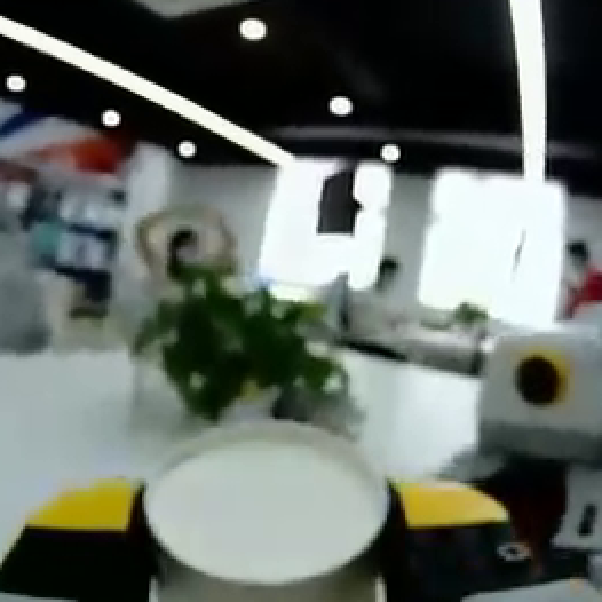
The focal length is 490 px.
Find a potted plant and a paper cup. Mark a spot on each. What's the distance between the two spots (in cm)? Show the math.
Potted plant: pixel (232, 344), depth ≈ 76.5 cm
Paper cup: pixel (266, 513), depth ≈ 8.9 cm
Difference across the image ≈ 6.8 cm
Depth difference = 76.5 - 8.9 = 67.6 cm
Total distance = √(difference across the image² + depth difference²) = √(6.8² + 67.6²) = 67.9 cm
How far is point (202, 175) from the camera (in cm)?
676.4
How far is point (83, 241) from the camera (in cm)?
563.5
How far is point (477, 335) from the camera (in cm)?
322.1
